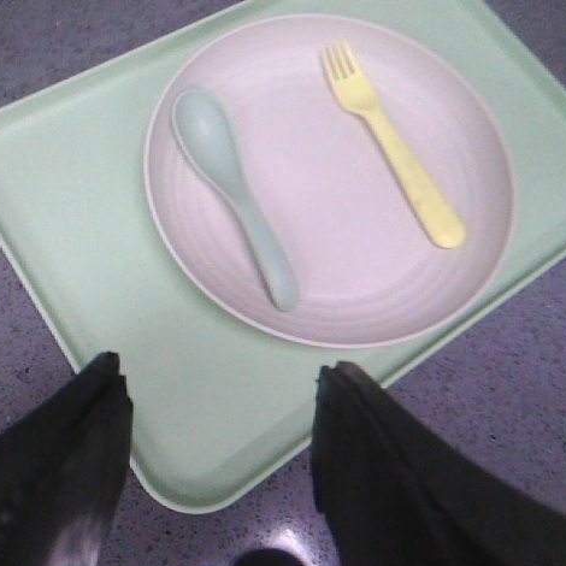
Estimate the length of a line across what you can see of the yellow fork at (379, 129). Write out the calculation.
Real size ~ 15.9 cm
Opposite edges: (326, 46), (454, 246)
Apparent size = sqrt((454 - 326)**2 + (246 - 46)**2) = 237 px
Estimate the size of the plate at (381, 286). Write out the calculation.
Real size ~ 21.8 cm
Opposite edges: (152, 117), (505, 244)
Apparent size = sqrt((505 - 152)**2 + (244 - 117)**2) = 375 px
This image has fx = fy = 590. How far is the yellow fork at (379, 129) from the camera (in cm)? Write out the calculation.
Depth = focal length * real size / apparent size = 590 * 15.9 / 237 = 39.6 cm
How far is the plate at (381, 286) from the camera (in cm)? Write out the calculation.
Depth = focal length * real size / apparent size = 590 * 21.8 / 375 = 34.3 cm
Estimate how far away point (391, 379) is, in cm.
32.6
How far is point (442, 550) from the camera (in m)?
0.070
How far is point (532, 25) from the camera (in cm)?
44.9
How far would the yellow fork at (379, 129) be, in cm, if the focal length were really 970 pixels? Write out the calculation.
Depth = focal length * real size / apparent size = 970 * 15.9 / 237 = 65.1 cm
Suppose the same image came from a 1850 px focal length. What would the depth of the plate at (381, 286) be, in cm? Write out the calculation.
Depth = focal length * real size / apparent size = 1850 * 21.8 / 375 = 107.5 cm
